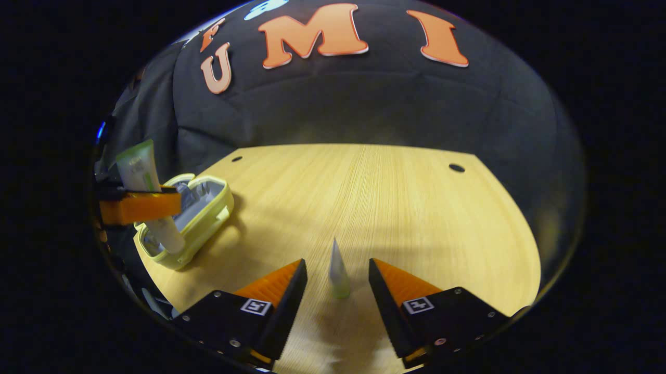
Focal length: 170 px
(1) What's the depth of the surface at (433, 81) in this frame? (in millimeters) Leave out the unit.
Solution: 334
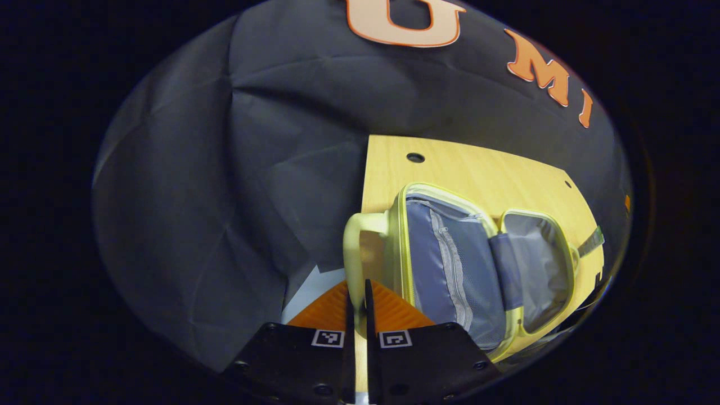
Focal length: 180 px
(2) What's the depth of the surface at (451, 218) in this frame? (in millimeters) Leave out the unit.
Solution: 229
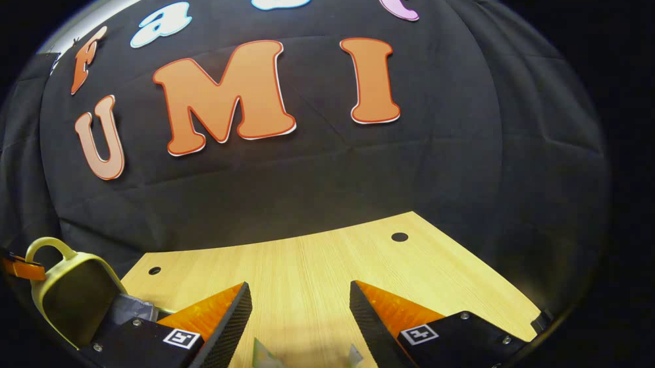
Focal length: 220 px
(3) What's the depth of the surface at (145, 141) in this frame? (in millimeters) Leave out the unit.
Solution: 419
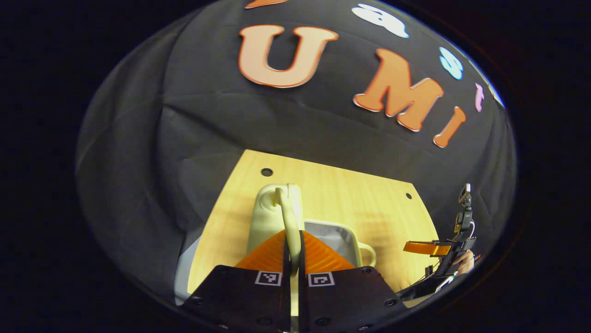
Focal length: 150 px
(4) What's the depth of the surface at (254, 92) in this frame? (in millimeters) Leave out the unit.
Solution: 491
